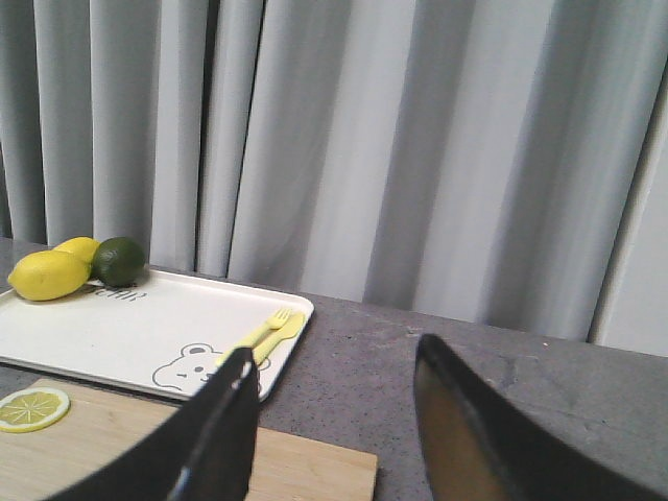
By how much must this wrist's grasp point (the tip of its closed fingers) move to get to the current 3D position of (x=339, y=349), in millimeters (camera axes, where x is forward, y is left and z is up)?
(522, -8, -105)

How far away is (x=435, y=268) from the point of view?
78.9cm

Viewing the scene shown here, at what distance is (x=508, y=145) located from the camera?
0.696 m

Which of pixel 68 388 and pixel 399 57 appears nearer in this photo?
pixel 68 388

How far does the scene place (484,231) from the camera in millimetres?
736

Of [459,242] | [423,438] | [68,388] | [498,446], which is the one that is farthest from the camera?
[459,242]

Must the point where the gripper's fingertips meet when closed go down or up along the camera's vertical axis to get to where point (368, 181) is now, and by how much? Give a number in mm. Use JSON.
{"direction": "up", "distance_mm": 115}

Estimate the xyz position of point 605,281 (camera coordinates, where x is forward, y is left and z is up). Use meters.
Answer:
(0.723, -0.384, -0.059)

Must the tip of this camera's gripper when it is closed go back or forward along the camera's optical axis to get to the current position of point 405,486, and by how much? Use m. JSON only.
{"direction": "forward", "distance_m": 0.315}

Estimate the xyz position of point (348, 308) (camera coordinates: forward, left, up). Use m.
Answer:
(0.757, -0.026, -0.103)

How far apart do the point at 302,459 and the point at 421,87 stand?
0.501 m

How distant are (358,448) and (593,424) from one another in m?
0.263

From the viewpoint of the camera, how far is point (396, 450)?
47.3 cm

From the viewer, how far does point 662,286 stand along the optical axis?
68.7 cm

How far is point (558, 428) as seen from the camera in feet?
1.751

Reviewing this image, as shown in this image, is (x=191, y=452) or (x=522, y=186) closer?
(x=191, y=452)

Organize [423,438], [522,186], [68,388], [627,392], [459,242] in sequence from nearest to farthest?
[423,438], [68,388], [627,392], [522,186], [459,242]

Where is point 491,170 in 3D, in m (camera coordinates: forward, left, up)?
(0.715, -0.222, 0.094)

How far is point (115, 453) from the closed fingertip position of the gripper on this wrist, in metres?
0.367

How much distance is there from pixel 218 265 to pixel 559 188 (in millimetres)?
516

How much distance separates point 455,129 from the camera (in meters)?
0.731

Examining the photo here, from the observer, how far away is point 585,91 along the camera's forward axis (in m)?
0.682

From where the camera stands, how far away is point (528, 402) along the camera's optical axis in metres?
0.573

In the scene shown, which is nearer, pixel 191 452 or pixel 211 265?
pixel 191 452

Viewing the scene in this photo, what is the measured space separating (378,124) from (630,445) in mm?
478

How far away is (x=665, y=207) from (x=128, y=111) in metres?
0.760

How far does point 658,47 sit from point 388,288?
471mm
